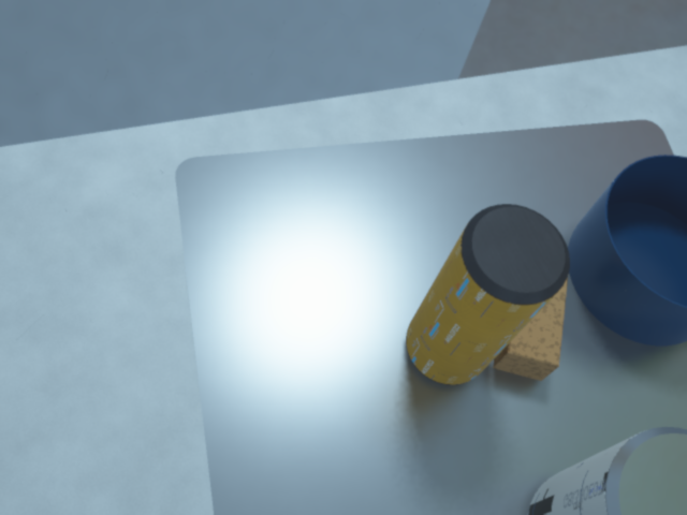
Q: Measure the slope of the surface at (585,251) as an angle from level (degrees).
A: 89 degrees
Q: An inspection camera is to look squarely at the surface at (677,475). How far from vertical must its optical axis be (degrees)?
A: 0 degrees
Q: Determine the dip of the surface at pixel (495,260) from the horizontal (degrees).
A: 0 degrees
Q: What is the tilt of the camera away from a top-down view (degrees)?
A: 27 degrees
